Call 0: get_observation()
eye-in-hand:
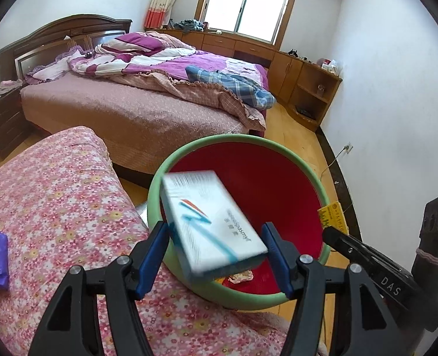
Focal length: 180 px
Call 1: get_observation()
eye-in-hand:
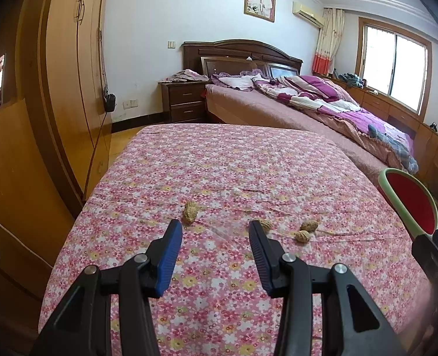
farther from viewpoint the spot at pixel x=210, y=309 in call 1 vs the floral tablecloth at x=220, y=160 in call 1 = The floral tablecloth at x=220, y=160 in call 1
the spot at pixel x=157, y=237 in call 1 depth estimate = 19.6 cm
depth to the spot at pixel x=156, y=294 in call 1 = 6.0 cm
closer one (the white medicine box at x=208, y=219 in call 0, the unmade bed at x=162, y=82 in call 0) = The white medicine box
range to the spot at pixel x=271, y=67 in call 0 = 226.1 cm
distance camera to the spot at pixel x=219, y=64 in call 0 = 122.2 cm
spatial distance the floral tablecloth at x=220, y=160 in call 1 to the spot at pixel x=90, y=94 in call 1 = 102.4 cm
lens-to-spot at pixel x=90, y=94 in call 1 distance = 79.7 cm
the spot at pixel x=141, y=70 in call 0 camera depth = 68.1 cm
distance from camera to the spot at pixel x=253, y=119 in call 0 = 58.6 cm
